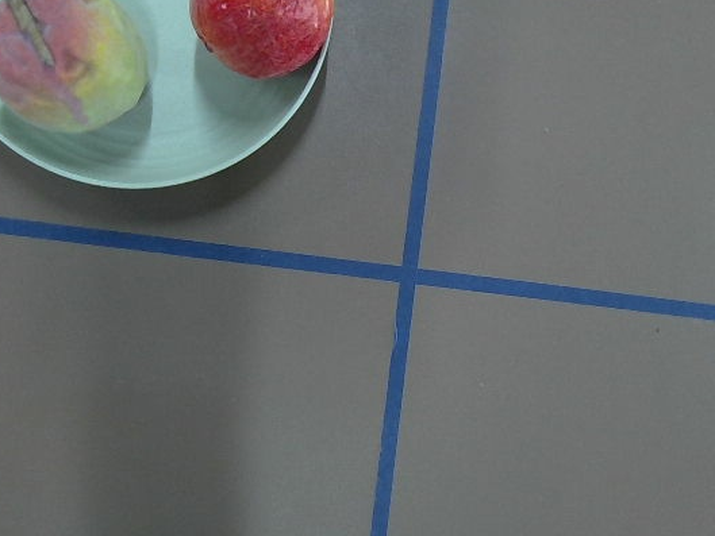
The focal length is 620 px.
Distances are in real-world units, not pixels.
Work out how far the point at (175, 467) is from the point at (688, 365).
approximately 33.9cm
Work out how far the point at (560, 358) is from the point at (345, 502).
approximately 16.6cm
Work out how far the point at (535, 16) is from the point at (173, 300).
approximately 29.9cm
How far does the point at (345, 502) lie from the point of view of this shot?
approximately 38.7cm
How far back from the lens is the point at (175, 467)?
approximately 37.8cm
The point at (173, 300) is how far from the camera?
approximately 38.3cm
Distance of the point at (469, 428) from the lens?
approximately 39.8cm
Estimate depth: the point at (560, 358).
approximately 40.7cm
